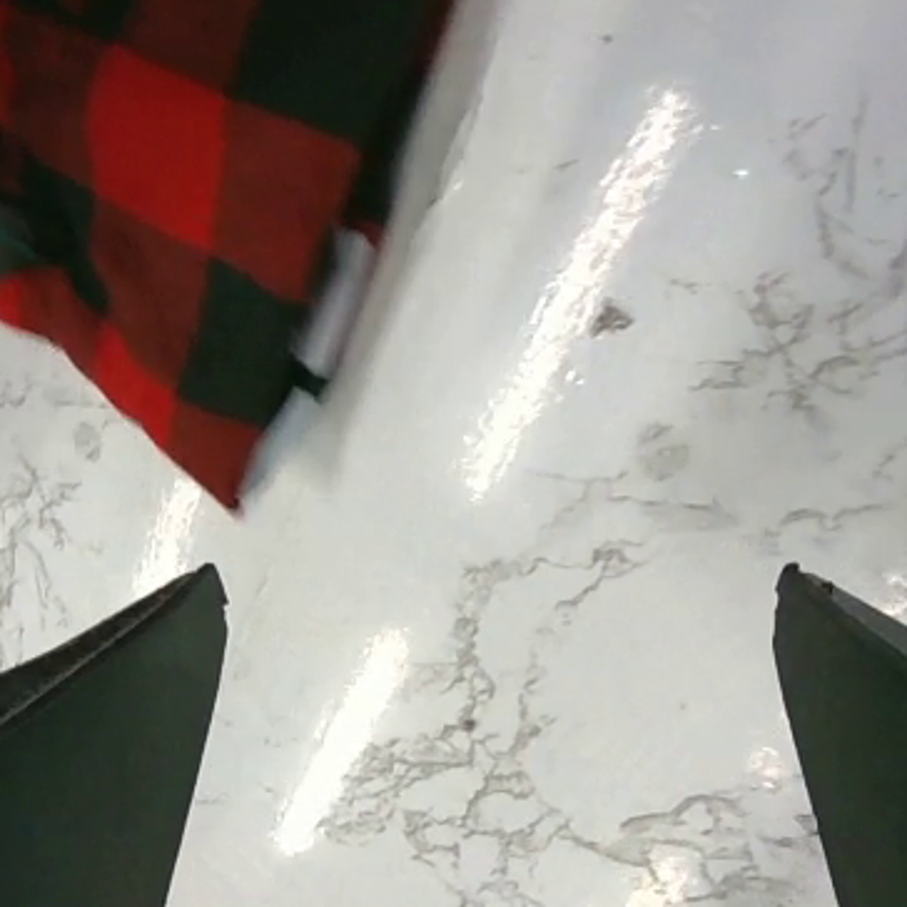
Looking down the gripper's axis, how far ahead of the tips is the plaid cloth at (173, 53)?

Around 0.144 metres forward.

The gripper must shift which way to line up with the plaid cloth at (173, 53), left or right?

Left, as far as I can tell.

